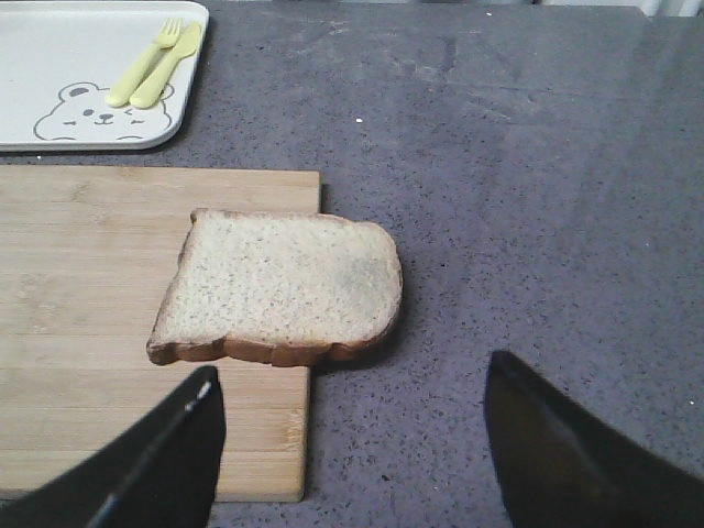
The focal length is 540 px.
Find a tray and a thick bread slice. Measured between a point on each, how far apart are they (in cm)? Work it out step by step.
Tray: at (67, 50), depth ≈ 55.6 cm
Thick bread slice: at (277, 288), depth ≈ 31.7 cm
Difference in the image plane ≈ 33.3 cm
Depth difference = 55.6 - 31.7 = 23.9 cm
Total distance = sqrt(difference in the image plane^2 + depth difference^2) = sqrt(33.3^2 + 23.9^2) = 41.0 cm
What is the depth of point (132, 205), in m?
0.39
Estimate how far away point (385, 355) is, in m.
0.33
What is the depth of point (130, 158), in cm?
44.7
